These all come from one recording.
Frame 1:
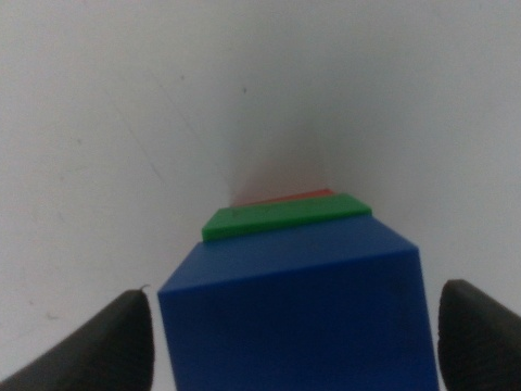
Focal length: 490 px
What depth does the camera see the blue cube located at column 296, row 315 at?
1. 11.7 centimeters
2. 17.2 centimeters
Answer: 1
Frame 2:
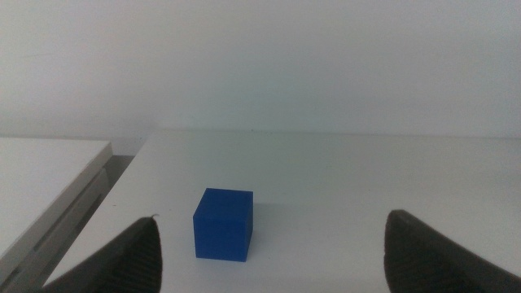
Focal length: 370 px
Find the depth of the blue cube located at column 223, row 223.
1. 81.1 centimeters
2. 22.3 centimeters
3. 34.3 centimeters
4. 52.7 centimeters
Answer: 3
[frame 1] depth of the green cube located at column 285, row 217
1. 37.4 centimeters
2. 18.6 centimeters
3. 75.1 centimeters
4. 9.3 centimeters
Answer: 2
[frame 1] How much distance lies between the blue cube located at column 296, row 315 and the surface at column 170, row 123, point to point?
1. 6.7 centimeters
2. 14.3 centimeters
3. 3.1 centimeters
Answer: 2
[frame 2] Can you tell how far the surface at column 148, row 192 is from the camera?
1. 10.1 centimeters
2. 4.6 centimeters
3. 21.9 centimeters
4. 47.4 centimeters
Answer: 4
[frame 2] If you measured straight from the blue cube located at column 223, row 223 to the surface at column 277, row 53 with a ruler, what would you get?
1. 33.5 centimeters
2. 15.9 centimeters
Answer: 1
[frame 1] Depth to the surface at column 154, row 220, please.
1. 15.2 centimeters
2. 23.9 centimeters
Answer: 2
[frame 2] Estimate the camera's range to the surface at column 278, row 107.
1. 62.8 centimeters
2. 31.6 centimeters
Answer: 1
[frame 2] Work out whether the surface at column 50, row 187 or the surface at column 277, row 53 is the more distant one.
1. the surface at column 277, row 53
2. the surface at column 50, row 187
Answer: 1
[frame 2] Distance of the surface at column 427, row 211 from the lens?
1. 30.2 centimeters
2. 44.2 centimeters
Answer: 2
